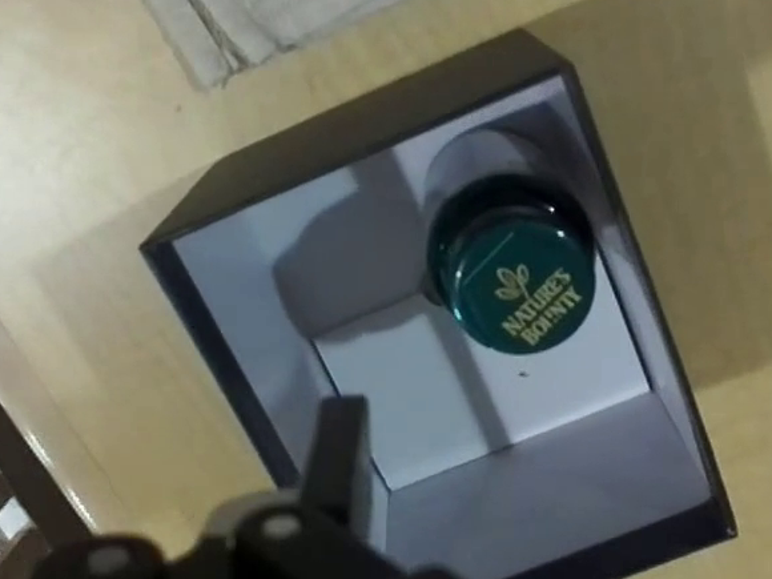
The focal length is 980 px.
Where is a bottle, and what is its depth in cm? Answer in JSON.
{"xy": [511, 252], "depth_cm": 25.7}
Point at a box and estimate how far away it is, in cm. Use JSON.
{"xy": [547, 481], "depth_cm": 36.6}
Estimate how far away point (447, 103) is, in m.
0.261
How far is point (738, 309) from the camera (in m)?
0.383
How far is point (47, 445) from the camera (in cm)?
39.4
